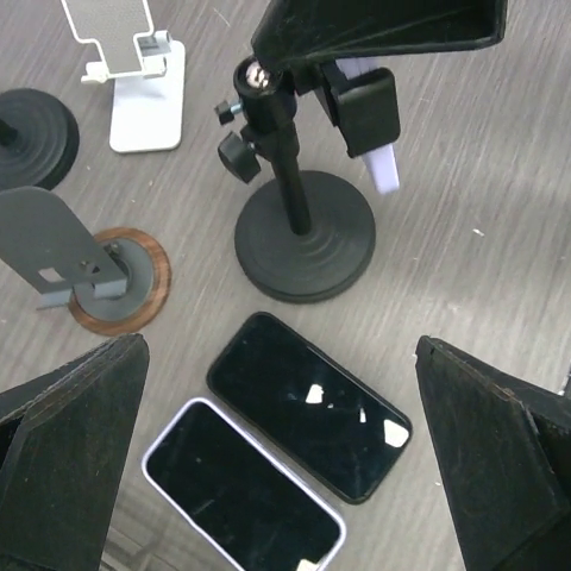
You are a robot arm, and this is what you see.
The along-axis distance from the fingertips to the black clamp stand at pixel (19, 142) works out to 11 in.
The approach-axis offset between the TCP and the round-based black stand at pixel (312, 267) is 6 in.
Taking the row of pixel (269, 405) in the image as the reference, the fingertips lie above it.
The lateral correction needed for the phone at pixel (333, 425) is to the right.
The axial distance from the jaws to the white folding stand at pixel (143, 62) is 12 in.
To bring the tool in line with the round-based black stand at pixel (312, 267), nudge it right.
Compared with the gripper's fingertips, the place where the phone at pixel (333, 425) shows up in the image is lower.
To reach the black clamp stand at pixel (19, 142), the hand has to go left.
